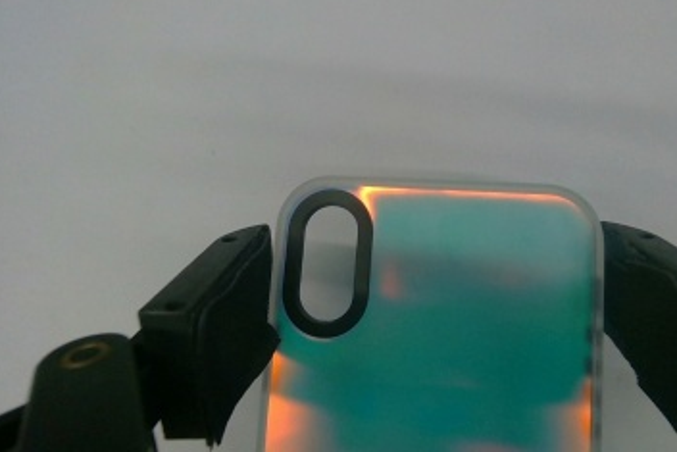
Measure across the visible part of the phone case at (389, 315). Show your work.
Actual size ≈ 6.7 cm
Edge pixels: (274, 315), (599, 315)
Apparent size = 599 − 274 = 325 px
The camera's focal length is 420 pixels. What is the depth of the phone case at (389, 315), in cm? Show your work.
Depth = focal length × actual size / apparent size = 420 × 6.7 / 325 = 8.7 cm
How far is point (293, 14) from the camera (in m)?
0.154
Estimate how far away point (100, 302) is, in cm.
12.6
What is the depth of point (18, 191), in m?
0.137
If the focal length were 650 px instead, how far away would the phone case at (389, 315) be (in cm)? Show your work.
Depth = focal length × actual size / apparent size = 650 × 6.7 / 325 = 13.4 cm
